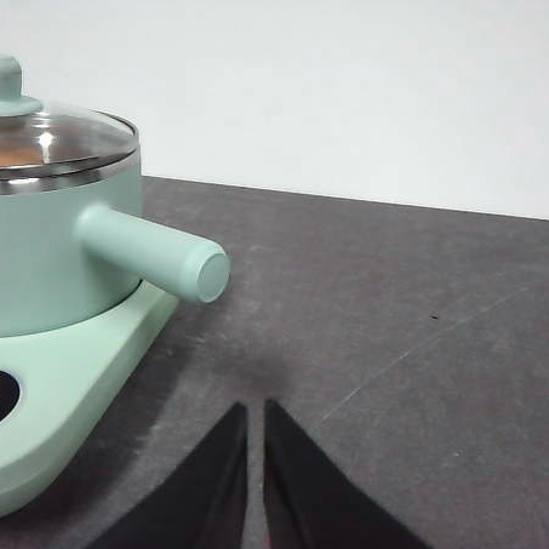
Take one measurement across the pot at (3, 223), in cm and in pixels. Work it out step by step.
True size ≈ 14.9 cm
Edge pixels: (10, 57), (58, 326)
Size in the image = √((58 - 10)² + (326 - 57)²) = 273 px
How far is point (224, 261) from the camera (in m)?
0.26
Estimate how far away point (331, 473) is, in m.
0.09
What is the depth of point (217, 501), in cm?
8.1
